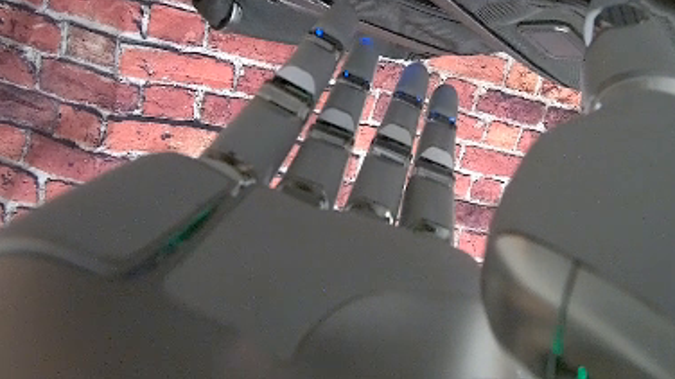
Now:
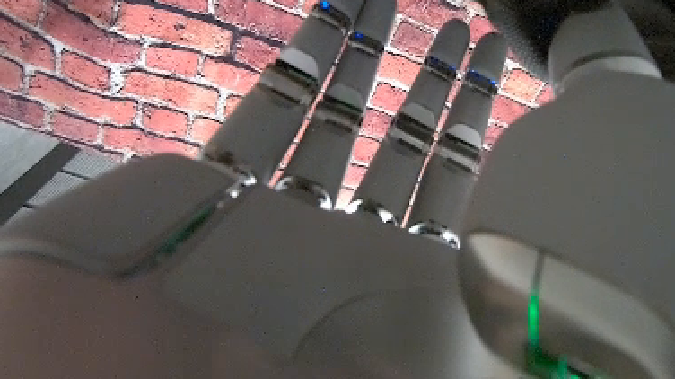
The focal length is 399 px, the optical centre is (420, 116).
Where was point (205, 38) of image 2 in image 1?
[192, 143]
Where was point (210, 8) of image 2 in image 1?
[196, 113]
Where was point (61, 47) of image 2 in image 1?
[46, 177]
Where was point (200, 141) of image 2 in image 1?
hidden
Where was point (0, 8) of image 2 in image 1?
out of view
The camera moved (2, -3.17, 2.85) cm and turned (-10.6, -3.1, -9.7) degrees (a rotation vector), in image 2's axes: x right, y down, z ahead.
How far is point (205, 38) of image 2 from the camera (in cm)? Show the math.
Match in image 1: (192, 143)
Lens distortion: small
Corrected for the turn = (192, 143) rotated by (10.6, 3.1, 9.7) degrees = (222, 33)
Disparity in x = 222 - 205 = 17 px
Pixels from centre = 222 - 420 = -198 px
Depth = (focal length × move right - pixels from centre × move ahead) / disparity = (399 × 2 - (-198) × 2.85) / 17 = (798 - (-564.3)) / 17 = 1362.3 / 17 = 80.1 cm
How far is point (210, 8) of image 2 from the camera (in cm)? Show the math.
Match in image 1: (196, 113)
Lens distortion: small, but non-square pixels can throw off triangulation
Depth ≈ 76.9 cm
